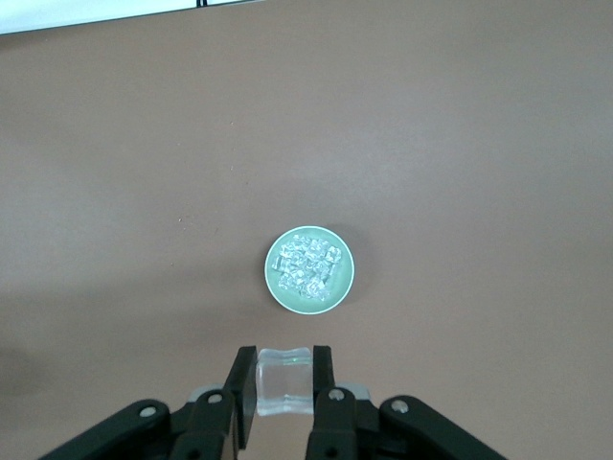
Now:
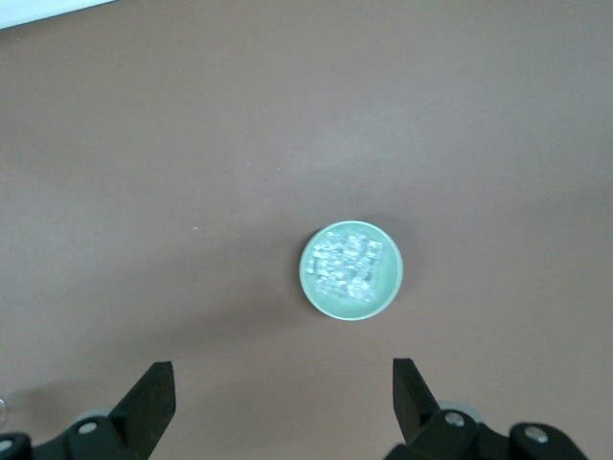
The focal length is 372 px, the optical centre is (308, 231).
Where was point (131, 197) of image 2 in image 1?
[126, 186]
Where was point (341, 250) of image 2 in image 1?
[304, 252]
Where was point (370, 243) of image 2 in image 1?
[330, 248]
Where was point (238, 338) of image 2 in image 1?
[206, 322]
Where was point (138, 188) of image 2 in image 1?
[133, 178]
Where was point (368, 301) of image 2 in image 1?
[323, 299]
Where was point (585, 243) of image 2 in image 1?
[523, 270]
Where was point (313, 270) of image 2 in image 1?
[277, 267]
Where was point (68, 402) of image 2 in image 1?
[46, 363]
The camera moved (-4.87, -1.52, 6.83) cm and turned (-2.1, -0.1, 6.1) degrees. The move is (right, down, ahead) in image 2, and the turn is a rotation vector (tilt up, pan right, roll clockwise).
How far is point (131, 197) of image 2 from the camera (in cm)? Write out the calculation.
Same point in image 1: (126, 186)
Lens distortion: small
Corrected for the turn = (126, 186) rotated by (2.1, 0.1, -6.1) degrees = (122, 192)
Disparity in x = 122 − 131 = -9 px, too small to triangulate
Depth by eye ≈ 53.4 cm
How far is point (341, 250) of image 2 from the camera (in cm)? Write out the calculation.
Same point in image 1: (304, 252)
Lens distortion: small
Corrected for the turn = (304, 252) rotated by (2.1, 0.1, -6.1) degrees = (306, 239)
Disparity in x = 306 − 341 = -35 px
Pixels from centre = 306 − 308 = -2 px
Depth = (focal length × move right − pixels from centre × move ahead) ÷ disparity = (372 × (-4.87) − (-2) × 6.83) ÷ (-35) = (-1811.64 − (-13.66)) ÷ (-35) = -1797.98 ÷ (-35) = 51.4 cm
